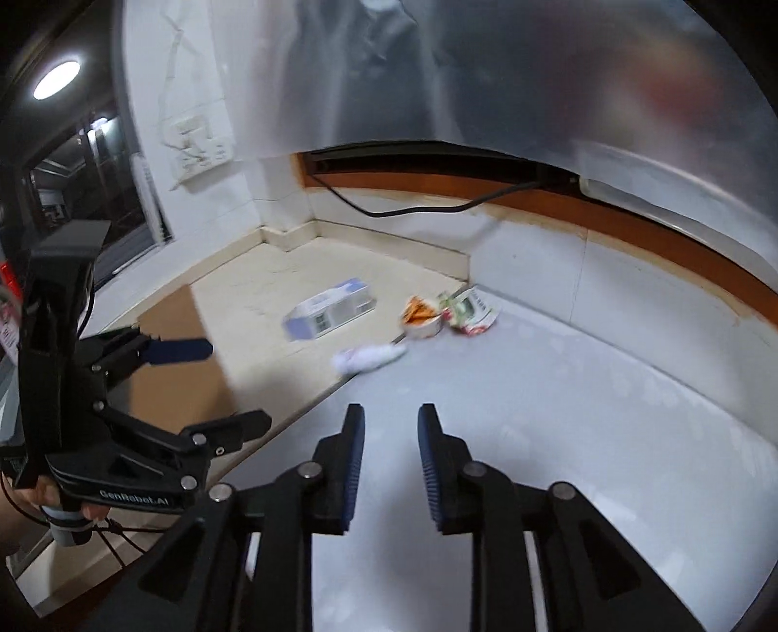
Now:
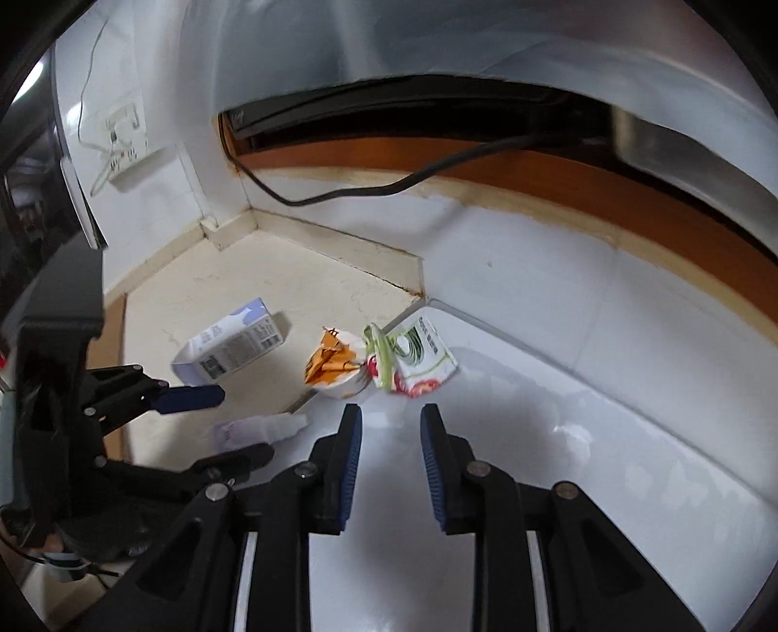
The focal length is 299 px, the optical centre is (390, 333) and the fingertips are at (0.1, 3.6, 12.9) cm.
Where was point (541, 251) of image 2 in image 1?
[545, 246]
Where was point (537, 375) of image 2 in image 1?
[546, 325]
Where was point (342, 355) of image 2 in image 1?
[425, 309]
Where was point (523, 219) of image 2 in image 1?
[534, 228]
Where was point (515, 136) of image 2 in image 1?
[531, 181]
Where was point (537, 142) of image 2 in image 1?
[543, 185]
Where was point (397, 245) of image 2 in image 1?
[452, 247]
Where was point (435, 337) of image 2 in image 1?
[483, 300]
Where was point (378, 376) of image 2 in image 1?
[453, 318]
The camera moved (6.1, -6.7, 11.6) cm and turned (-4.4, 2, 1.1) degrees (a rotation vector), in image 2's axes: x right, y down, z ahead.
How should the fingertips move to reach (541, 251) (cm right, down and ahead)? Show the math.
Match in image 1: (545, 246)
Lens distortion: too large to triangulate
Depth by eye ≈ 16.2 cm
Right of the camera ≈ 9.3 cm
Down from the camera ≈ -5.1 cm
Offset = (right, down, depth) - fingertips = (9.3, -5.1, 16.2) - (0.1, 3.6, 12.9) = (9.2, -8.7, 3.3) cm
Between the fingers? no
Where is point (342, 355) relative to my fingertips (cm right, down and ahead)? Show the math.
Match in image 1: (425, 309)
Lens distortion: small
Corrected for the turn = (425, 309) rotated by (4.4, -2, -1.1) degrees = (414, 285)
Parallax in x = 414 - 342 = 72 px
Pixels from centre = 414 - 390 = 24 px
Depth = (focal length · move right - pixels from centre · move ahead) / parallax = (299 · 6.1 - 24 · 11.6) / 72 = (1823.9 - 278.4) / 72 = 1545.5 / 72 = 21.5 cm
Right of the camera = (x - centre x) · depth / focal length = (342 - 390) · 21.5 / 299 = -3.5 cm
Down from the camera = (y - centre y) · depth / focal length = (355 - 333) · 21.5 / 299 = 1.6 cm
Offset = (right, down, depth) - fingertips = (-3.5, 1.6, 21.5) - (0.1, 3.6, 12.9) = (-3.6, -2.0, 8.6) cm
Between the fingers? no
